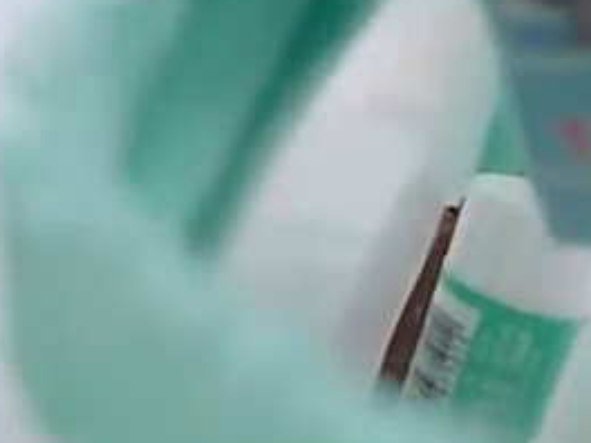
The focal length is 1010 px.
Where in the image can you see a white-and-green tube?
(507, 321)

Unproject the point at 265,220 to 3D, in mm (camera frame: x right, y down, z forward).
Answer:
(-9, 0, 316)

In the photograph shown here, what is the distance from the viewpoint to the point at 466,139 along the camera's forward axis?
1.084ft

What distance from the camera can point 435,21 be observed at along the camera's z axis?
0.37m

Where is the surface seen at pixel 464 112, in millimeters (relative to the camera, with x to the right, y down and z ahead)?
(56, -36, 339)

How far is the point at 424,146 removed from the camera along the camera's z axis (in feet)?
1.08

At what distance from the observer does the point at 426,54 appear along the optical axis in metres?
0.36

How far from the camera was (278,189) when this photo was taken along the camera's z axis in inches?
12.76

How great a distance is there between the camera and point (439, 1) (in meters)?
0.38

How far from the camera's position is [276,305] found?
293 millimetres

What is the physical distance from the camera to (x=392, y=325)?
0.931 feet
